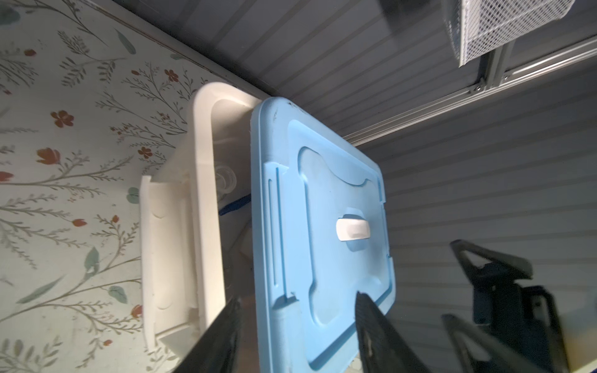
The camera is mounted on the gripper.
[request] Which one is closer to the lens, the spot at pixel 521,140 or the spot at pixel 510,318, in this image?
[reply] the spot at pixel 510,318
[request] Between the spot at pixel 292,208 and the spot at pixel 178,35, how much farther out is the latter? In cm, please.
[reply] approx. 16.9 cm
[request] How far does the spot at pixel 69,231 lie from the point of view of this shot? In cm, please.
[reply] approx. 20.1 cm
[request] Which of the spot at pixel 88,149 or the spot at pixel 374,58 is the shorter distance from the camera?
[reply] the spot at pixel 88,149
